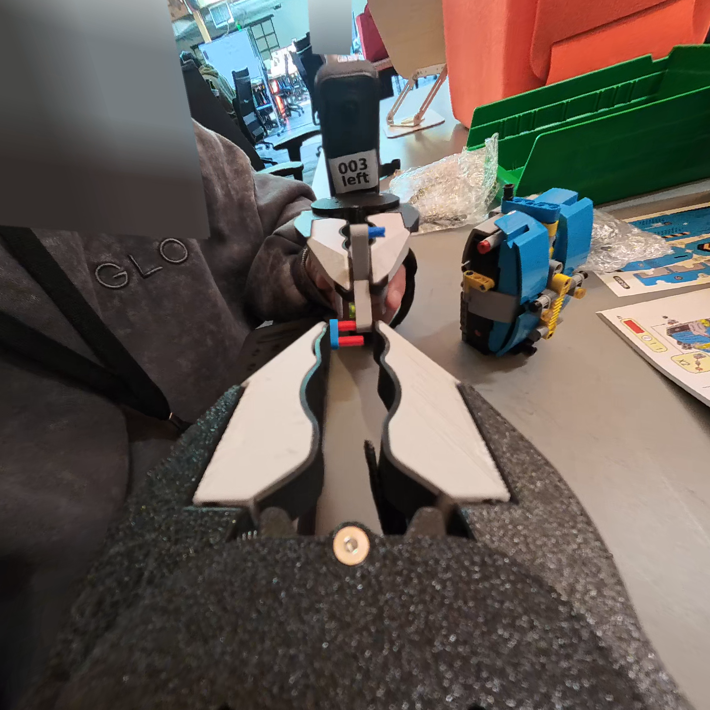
Operator: I'm wondering how far the point at <393, 296> is from the point at <90, 249>. Give it in cm.
Robot: 24.7 cm
Operator: Depth to the point at <672, 554>, please. Give it in cm.
Robot: 15.2 cm
Operator: Give the depth of the point at <425, 26> relative to the camera. Give it in cm.
Robot: 78.0 cm
